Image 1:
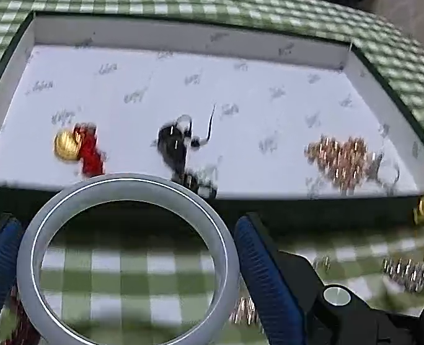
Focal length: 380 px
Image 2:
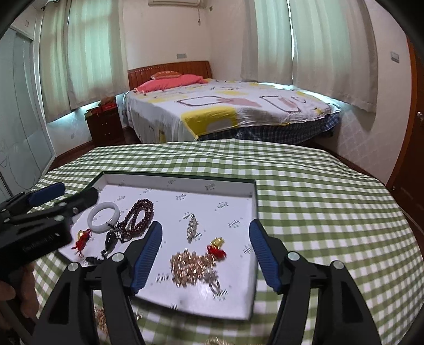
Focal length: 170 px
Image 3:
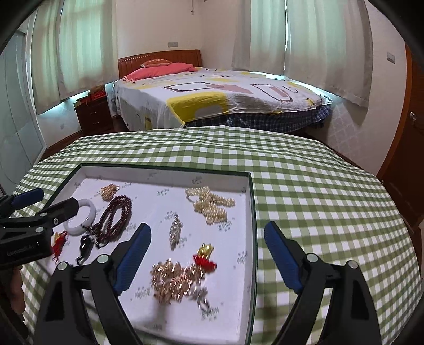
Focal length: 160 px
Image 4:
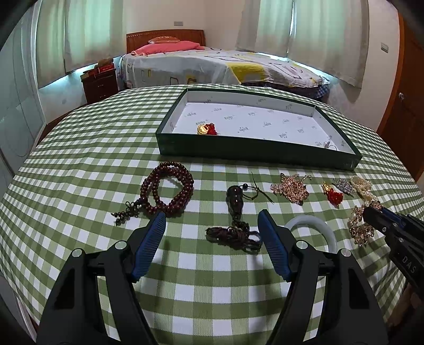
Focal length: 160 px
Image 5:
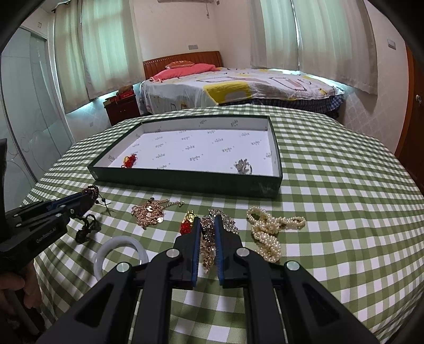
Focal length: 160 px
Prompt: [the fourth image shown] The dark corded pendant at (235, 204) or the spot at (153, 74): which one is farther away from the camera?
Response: The spot at (153, 74)

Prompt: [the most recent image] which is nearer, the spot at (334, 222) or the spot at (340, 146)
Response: The spot at (334, 222)

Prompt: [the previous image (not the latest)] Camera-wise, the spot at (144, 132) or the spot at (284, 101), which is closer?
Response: The spot at (144, 132)

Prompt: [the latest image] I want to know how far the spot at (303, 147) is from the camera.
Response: 27.1cm

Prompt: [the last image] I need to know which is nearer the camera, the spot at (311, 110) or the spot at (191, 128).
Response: The spot at (191, 128)

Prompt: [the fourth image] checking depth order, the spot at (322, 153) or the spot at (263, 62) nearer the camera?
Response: The spot at (322, 153)

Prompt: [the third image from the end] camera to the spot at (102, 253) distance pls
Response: 16.3cm

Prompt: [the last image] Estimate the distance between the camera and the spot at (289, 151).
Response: 26.4cm

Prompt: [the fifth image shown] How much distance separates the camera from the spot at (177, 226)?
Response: 17.7cm

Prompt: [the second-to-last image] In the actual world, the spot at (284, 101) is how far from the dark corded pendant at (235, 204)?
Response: 31.4cm

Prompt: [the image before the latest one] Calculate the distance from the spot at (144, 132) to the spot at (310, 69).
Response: 185.2cm

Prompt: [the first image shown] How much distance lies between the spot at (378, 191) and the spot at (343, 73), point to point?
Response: 16.9cm

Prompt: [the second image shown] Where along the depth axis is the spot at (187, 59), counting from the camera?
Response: 229.7cm

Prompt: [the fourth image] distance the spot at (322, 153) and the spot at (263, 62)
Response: 100.4cm

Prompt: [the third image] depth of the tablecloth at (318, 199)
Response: 22.7cm

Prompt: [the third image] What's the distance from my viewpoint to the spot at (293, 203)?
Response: 22.3cm

